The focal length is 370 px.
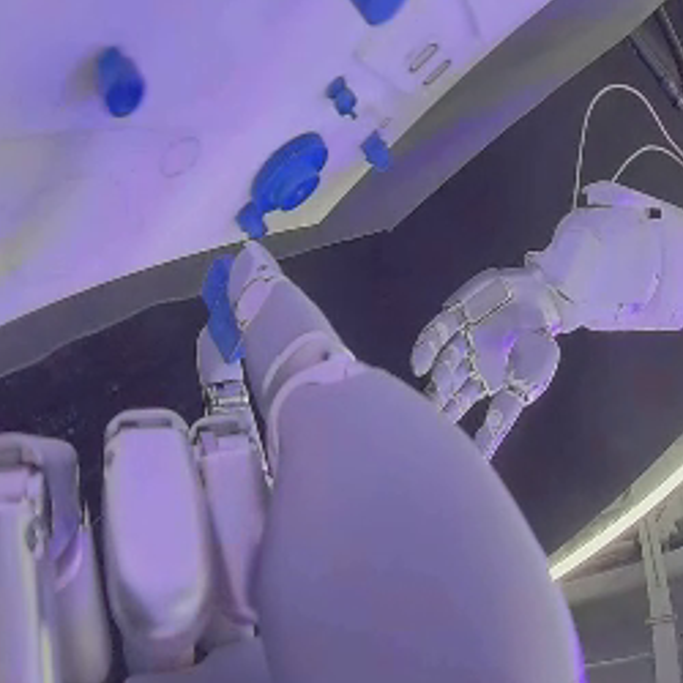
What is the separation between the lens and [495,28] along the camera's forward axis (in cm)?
24.7

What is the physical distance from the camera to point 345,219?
1.688ft

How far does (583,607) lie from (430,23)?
3.313m

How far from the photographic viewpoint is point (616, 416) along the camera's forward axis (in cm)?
101.8

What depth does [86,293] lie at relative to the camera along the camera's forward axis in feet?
0.660

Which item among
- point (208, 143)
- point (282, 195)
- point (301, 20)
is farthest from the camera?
point (282, 195)

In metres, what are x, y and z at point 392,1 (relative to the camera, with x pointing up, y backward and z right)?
(0.078, -0.091, 0.015)

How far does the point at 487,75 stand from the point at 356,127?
17.7cm

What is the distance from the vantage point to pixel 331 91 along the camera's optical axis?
209 mm

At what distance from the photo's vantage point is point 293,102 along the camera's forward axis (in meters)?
0.198

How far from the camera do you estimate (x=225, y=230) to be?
0.282m

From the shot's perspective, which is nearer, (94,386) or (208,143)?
(208,143)

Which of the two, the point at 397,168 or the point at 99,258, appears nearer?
the point at 99,258

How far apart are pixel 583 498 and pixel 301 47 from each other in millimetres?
1366

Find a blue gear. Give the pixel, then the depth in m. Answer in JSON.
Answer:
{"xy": [288, 173], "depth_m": 0.238}

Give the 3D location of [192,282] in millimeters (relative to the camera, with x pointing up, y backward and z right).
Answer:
(46, -326, -137)

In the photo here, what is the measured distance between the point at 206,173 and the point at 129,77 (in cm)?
11.7

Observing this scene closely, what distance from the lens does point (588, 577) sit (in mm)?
2431
